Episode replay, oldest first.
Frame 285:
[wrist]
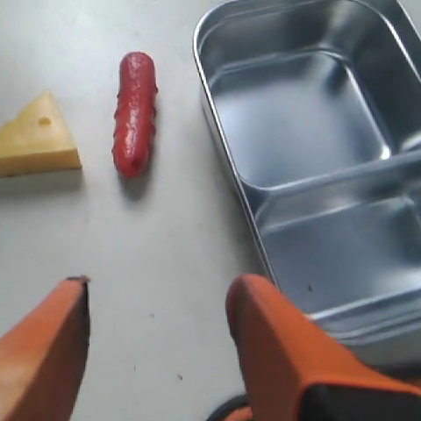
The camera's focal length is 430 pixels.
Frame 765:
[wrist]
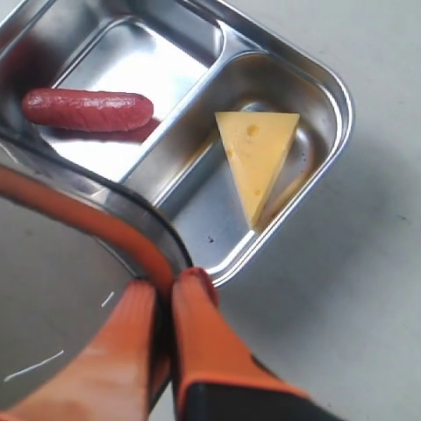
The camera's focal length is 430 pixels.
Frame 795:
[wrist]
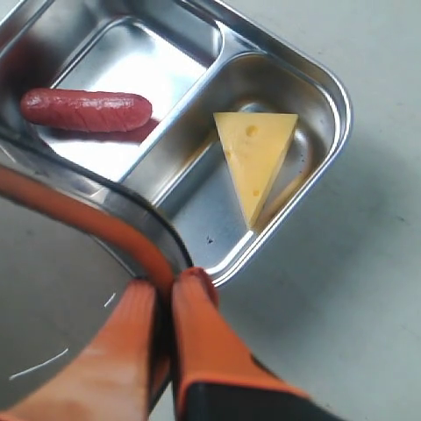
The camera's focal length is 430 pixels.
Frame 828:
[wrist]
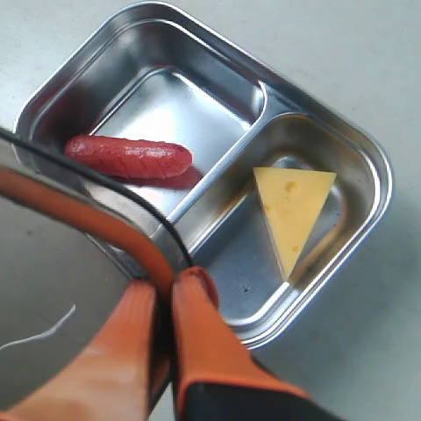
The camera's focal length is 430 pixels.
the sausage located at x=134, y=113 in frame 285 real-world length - 97 millimeters.
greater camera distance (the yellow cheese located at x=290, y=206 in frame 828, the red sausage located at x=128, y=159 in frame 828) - The red sausage.
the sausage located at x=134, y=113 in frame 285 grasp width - 30 millimeters.
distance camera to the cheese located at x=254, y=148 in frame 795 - 259 millimeters.
